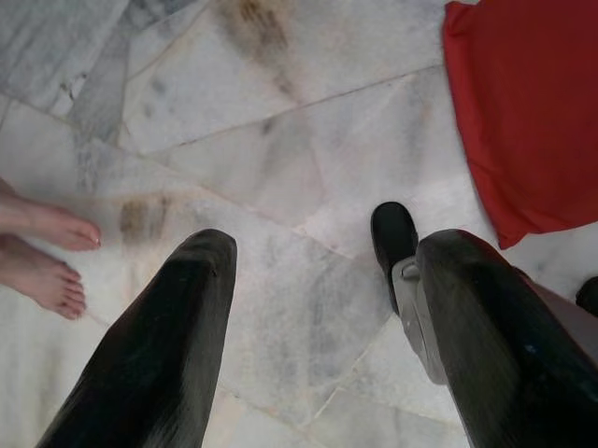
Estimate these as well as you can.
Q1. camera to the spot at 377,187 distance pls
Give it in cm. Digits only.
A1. 63.3

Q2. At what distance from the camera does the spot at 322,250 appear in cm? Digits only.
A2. 64.7

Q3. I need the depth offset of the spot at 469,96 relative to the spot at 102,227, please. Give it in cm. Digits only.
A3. -14.6

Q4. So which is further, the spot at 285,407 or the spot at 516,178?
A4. spot at 285,407

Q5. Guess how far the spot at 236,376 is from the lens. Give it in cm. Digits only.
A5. 67.2

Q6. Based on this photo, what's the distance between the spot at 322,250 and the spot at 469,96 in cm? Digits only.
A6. 33.6

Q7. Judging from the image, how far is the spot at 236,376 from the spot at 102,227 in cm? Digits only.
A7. 38.1

